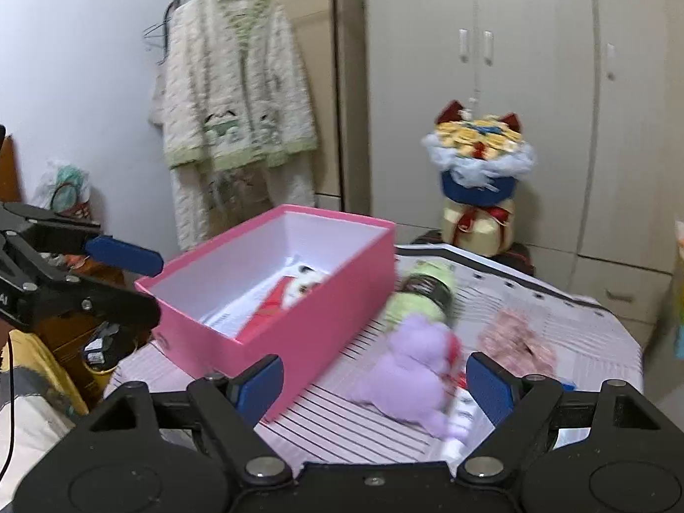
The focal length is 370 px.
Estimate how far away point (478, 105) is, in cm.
96.7
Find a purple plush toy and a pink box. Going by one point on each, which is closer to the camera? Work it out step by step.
Purple plush toy: pixel (404, 383), depth ≈ 32.7 cm
Pink box: pixel (368, 262), depth ≈ 44.6 cm
Depths: 32.7 < 44.6
Closer to the camera: purple plush toy
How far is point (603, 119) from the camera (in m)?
0.815
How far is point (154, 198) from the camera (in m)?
1.495
